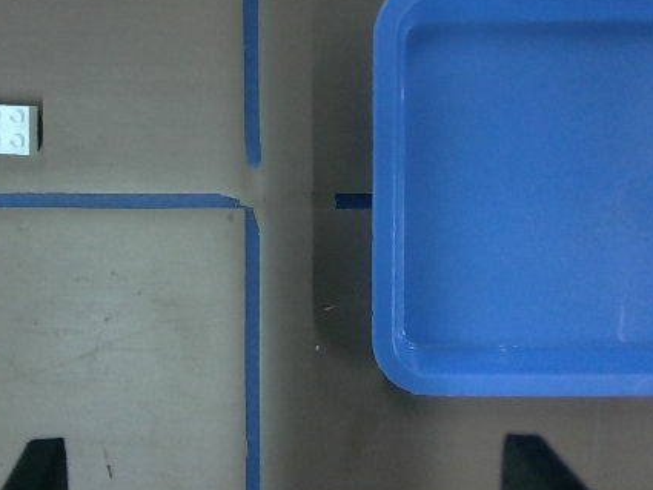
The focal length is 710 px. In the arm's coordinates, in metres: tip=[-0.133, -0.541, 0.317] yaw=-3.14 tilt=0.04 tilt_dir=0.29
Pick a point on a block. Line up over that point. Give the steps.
Block: pixel (8, 125)
Where the gripper would land: (269, 217)
Error right in the image ≈ -0.171 m
Error up in the image ≈ 0.063 m
Image right, in the arm's axes = (cos(yaw), sin(yaw)) = (cos(-3.14), sin(-3.14)) = (-1.000, -0.002)
Image up, in the arm's axes = (-sin(yaw), cos(yaw)) = (0.002, -1.000)
Move = error right * image right + error up * image up = -0.171 * (-1.000, -0.002) + 0.063 * (0.002, -1.000) = (0.171, -0.063) m
Target = tip + move = (-0.133, -0.541) + (0.171, -0.063) = (0.038, -0.604) m
Length of the move = sqrt(0.171^2 + (-0.063)^2) = 0.182 m
Lined up before moving (within 0.02 m)? 0.182 >= 0.02, so no
